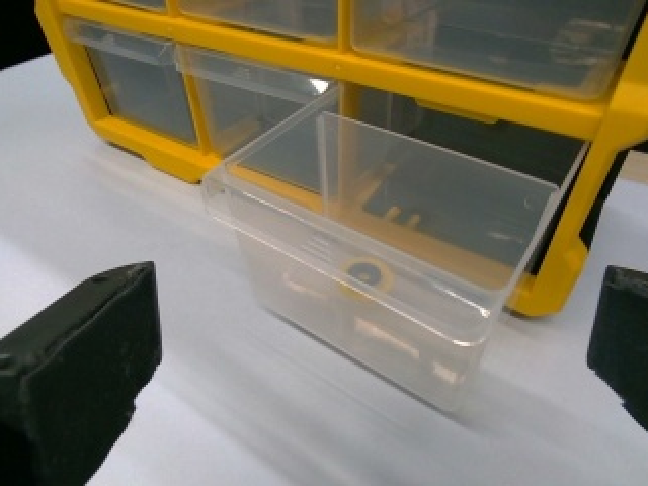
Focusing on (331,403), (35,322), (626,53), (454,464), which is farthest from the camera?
(331,403)

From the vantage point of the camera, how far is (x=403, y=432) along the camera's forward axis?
0.195 meters

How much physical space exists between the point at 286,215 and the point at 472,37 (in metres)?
0.110

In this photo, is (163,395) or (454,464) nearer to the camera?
(454,464)

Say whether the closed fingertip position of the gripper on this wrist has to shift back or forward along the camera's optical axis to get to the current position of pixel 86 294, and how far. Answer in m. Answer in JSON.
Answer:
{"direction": "back", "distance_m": 0.037}

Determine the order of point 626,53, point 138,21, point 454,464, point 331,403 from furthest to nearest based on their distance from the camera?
point 138,21 → point 331,403 → point 454,464 → point 626,53

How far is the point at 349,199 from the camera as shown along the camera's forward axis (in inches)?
9.34

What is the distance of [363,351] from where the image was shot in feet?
0.632

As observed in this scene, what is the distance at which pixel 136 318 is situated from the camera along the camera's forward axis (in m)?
0.081

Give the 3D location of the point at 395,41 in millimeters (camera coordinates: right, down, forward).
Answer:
(33, -92, 200)

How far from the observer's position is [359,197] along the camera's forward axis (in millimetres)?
232

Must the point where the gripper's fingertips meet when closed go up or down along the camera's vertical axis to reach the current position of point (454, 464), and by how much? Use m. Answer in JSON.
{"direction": "down", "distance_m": 0.087}

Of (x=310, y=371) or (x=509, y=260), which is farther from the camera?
(x=310, y=371)

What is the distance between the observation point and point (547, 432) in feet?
0.634

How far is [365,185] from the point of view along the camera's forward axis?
0.736ft

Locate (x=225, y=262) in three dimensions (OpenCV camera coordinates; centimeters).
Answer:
(-6.2, 1.2, 28.0)

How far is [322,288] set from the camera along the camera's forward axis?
0.180m

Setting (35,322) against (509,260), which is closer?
(35,322)

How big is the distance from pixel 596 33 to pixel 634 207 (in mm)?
200

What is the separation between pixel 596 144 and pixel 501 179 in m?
0.037

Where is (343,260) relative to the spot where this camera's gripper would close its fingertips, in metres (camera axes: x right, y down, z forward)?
(-0.004, -0.001, 0.031)

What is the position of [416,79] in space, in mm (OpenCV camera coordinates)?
(42, -74, 200)

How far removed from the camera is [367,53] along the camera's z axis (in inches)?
8.25

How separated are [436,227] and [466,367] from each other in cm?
7.2

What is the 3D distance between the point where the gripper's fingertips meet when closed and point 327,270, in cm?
3.6

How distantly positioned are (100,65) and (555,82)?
33.0 centimetres

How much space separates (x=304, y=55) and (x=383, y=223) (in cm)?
9.6
